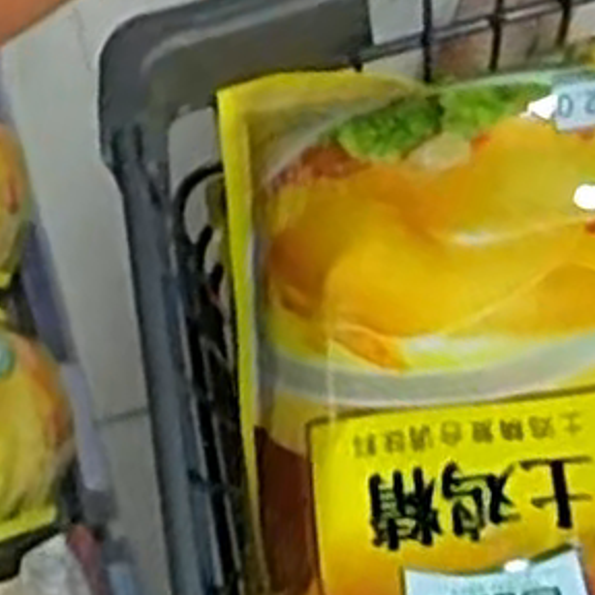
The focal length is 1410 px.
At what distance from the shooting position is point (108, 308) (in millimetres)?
1033

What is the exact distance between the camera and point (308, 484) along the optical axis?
0.384 metres

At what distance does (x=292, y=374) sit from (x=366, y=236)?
44mm

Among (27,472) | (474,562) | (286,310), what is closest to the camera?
(474,562)

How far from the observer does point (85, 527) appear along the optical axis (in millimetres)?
904

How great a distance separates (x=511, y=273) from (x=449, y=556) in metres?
0.075

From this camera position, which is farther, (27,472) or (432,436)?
(27,472)

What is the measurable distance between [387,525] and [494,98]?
122 millimetres

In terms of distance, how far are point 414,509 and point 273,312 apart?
0.073 m

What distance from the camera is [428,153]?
0.393 meters

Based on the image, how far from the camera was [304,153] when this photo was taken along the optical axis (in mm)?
416

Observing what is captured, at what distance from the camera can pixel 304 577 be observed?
378 mm

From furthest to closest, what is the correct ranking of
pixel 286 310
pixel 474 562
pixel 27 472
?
pixel 27 472
pixel 286 310
pixel 474 562

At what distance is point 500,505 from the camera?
36.3cm

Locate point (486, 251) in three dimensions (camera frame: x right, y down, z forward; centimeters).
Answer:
(5.1, -1.3, 38.0)

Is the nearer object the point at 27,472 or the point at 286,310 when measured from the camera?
the point at 286,310

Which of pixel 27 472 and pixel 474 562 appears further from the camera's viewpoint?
pixel 27 472

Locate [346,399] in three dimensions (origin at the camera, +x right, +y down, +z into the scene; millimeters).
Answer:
(13, 28, 386)

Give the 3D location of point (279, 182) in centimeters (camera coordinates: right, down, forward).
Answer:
(-0.5, -3.4, 41.9)

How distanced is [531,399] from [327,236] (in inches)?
2.91

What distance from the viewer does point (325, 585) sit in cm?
37.1

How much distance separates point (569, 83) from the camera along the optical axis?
39.1 centimetres

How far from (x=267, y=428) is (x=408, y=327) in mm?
52
